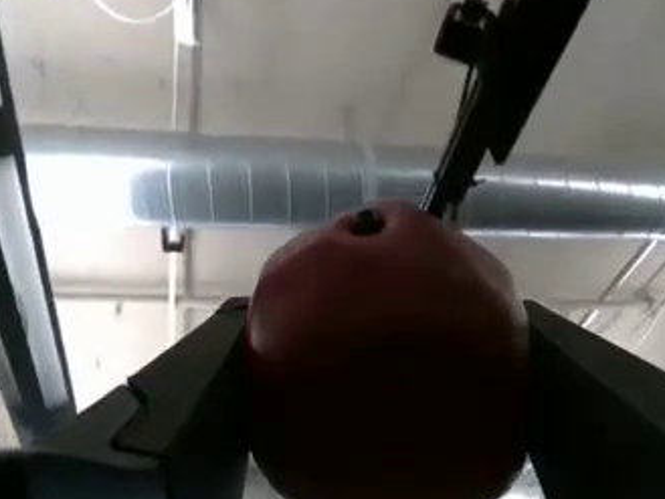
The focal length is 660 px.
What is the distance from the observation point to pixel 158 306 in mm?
2894

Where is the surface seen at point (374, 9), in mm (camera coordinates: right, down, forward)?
(125, -718, 1912)

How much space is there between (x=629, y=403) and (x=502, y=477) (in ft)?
0.08

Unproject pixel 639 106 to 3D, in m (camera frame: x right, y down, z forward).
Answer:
(1.082, -0.508, 2.288)

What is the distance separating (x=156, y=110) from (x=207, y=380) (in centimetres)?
215.2

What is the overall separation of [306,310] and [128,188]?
1.88 m

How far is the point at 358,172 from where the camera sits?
198.0cm

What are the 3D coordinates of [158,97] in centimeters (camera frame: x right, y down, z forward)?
(-55.9, -48.7, 206.2)

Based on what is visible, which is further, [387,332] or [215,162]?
[215,162]

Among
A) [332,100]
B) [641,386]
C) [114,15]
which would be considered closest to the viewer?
[641,386]

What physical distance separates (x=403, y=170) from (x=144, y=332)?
5.227ft

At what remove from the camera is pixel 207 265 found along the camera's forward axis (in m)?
2.73

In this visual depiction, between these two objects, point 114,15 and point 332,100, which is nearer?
point 114,15

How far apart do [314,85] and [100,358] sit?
181.3 cm

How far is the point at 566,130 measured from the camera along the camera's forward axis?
7.649 ft

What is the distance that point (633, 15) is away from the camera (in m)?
2.01

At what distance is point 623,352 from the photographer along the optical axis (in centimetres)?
8.6

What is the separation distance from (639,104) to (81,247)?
2.16m

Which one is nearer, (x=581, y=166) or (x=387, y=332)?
(x=387, y=332)

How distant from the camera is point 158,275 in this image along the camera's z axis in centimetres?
276.1

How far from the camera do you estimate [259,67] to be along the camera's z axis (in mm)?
2027

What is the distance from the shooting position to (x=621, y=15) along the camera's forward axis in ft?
6.59

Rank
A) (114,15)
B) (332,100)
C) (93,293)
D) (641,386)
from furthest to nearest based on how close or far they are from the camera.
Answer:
1. (93,293)
2. (332,100)
3. (114,15)
4. (641,386)
